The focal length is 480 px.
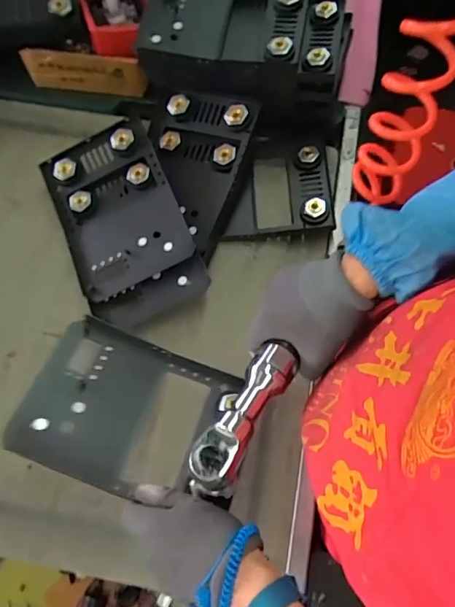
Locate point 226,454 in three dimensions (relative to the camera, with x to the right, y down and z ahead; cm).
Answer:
(-0.1, 11.9, 37.5)

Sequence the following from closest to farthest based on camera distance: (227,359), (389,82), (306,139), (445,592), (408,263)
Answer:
(445,592)
(408,263)
(389,82)
(227,359)
(306,139)

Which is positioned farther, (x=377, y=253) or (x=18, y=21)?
(x=18, y=21)

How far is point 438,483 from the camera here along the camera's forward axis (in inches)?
9.30

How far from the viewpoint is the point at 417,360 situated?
292 mm

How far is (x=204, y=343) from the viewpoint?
0.606 metres

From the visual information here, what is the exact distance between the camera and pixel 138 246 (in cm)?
60.1

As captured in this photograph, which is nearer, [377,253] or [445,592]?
[445,592]

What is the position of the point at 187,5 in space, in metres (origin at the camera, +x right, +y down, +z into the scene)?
(-0.054, -0.402, 0.644)

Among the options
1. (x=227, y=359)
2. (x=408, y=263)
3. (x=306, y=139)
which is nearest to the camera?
(x=408, y=263)

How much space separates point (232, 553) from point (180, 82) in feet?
1.864

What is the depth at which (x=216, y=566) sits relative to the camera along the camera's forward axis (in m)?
0.360

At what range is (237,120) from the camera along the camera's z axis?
0.625 m

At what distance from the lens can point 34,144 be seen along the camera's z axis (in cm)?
70.3

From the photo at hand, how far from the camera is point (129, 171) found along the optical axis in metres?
0.636

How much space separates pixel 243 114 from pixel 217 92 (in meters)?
0.051

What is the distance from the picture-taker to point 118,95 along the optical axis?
0.728 meters

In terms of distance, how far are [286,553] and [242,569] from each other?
17.0 cm

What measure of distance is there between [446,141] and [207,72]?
0.665 m

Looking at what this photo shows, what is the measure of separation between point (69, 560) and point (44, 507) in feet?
0.201

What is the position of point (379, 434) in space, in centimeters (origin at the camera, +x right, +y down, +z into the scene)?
(9.6, 8.3, 30.2)

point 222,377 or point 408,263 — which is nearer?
point 408,263

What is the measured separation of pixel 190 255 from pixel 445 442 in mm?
393
